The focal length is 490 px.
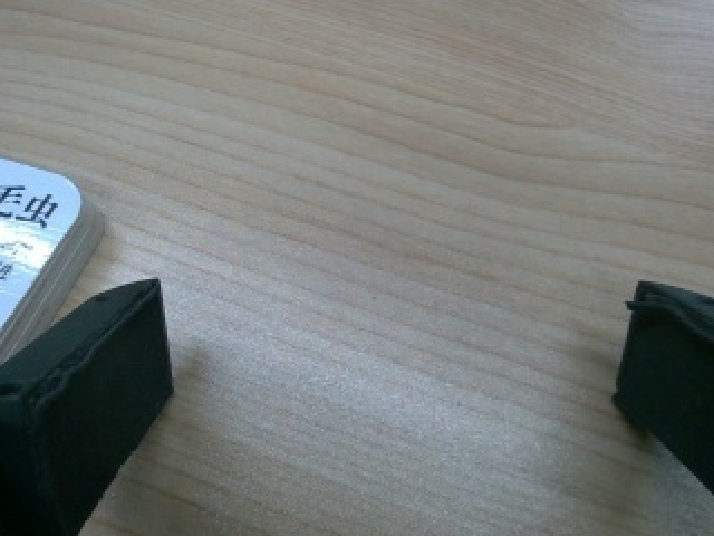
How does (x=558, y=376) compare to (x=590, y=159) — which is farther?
(x=590, y=159)

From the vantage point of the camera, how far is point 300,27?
145 millimetres

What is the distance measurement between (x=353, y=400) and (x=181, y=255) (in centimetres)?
5.0

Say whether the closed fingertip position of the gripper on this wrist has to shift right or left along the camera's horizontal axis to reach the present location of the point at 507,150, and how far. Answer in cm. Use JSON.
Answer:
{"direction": "right", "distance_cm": 3.1}

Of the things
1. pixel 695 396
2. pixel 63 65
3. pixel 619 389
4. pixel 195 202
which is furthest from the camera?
pixel 63 65

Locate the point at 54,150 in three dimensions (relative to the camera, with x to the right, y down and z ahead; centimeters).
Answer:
(-7.8, -3.0, 12.2)

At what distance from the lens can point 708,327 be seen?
6.8 centimetres

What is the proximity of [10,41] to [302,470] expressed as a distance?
0.492 ft

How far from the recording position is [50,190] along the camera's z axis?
0.338 feet

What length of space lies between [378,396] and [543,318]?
0.039 metres

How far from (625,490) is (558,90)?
100 mm

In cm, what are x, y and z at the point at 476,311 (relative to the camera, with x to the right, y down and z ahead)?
(2.5, 0.9, 10.3)

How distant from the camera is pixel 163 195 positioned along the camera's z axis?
0.116 meters

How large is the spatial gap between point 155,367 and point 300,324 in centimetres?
3.2

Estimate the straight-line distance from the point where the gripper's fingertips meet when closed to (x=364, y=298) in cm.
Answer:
1.0

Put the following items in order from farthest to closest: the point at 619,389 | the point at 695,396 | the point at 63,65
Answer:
the point at 63,65 > the point at 619,389 > the point at 695,396

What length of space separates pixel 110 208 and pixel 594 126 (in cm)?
12.4

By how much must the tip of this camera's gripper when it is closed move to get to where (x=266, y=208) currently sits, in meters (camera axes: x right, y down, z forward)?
(-0.028, -0.020, 0.002)

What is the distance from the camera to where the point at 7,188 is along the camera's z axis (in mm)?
103

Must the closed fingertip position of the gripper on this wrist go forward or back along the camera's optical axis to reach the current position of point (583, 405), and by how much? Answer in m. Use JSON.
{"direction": "back", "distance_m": 0.019}

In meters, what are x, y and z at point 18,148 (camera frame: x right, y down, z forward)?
(-0.087, -0.031, 0.123)

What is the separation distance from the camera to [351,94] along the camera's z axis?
0.132m

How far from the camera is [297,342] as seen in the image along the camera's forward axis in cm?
9.9

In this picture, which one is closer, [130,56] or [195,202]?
[195,202]

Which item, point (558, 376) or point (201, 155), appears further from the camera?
point (201, 155)

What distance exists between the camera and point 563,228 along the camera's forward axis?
0.368 ft

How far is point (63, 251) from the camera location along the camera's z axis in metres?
0.099
